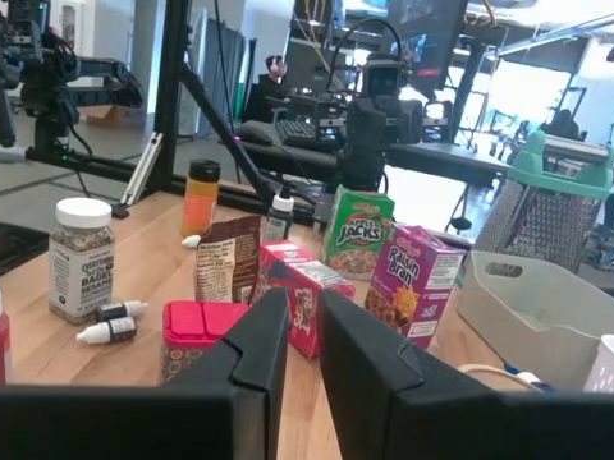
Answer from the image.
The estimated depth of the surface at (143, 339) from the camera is 36 centimetres.
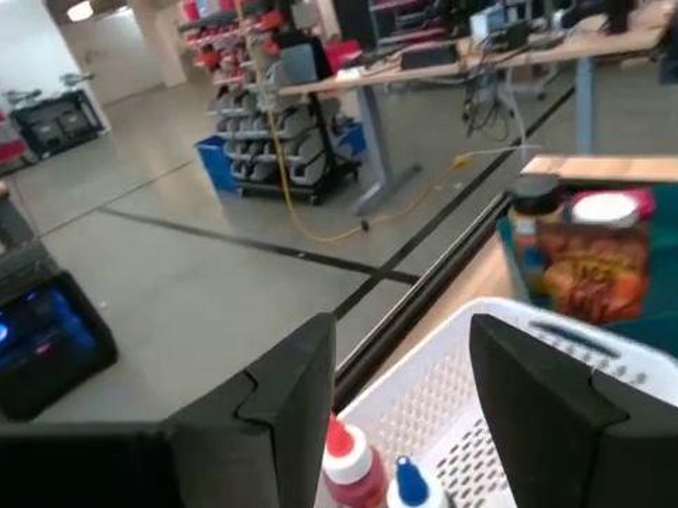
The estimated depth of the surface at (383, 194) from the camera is 286 centimetres.
